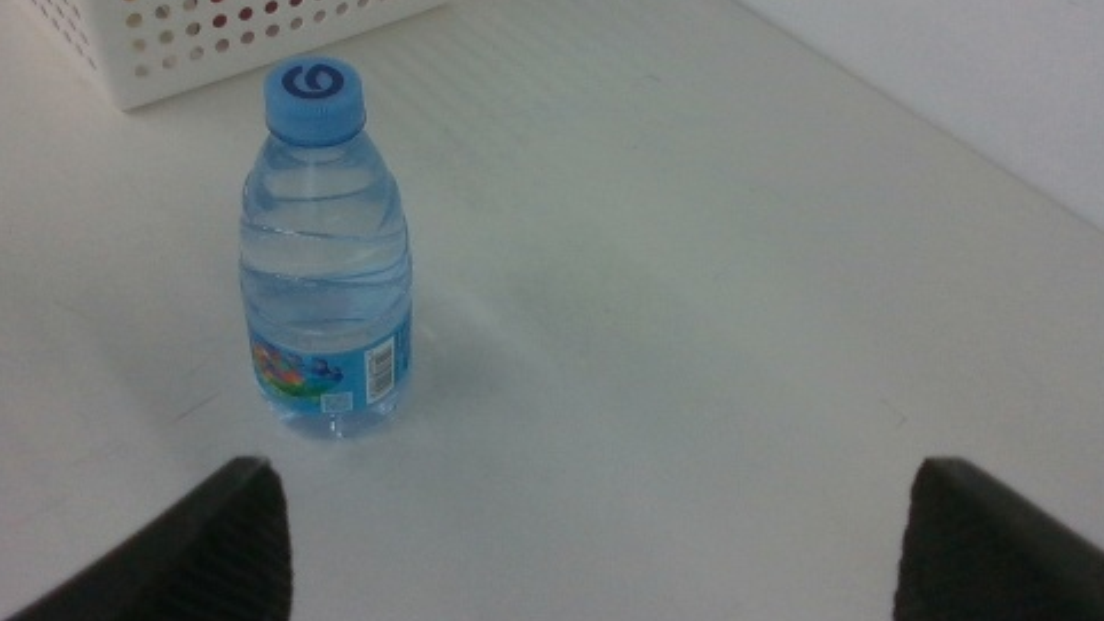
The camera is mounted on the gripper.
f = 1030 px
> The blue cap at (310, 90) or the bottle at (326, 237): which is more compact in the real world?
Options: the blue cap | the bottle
the blue cap
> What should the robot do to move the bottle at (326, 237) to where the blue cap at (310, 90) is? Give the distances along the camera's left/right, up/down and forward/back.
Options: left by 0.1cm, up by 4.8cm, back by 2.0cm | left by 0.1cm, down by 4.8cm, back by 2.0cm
left by 0.1cm, up by 4.8cm, back by 2.0cm
